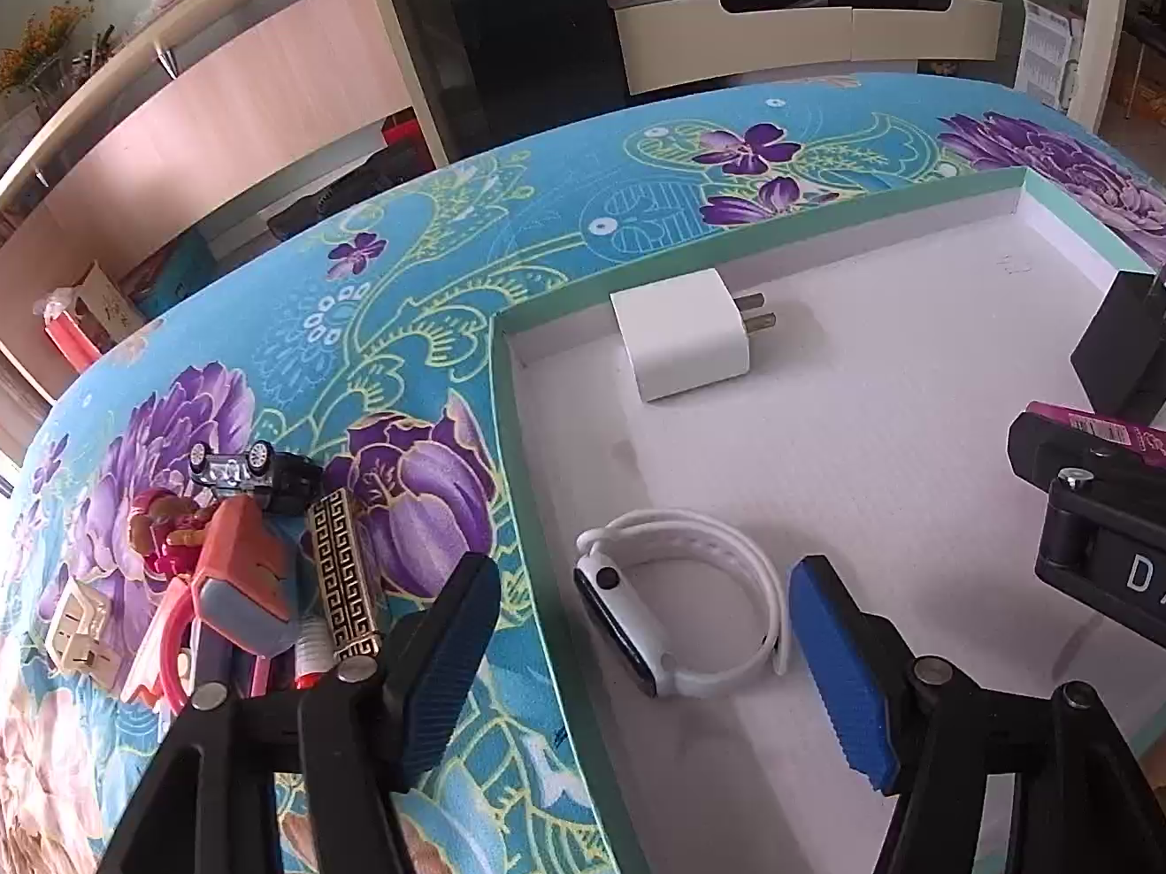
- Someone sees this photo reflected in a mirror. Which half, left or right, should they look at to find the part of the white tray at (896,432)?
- left
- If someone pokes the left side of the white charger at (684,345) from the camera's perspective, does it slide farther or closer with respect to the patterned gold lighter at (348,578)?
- farther
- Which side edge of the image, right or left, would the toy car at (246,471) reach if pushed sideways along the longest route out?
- right
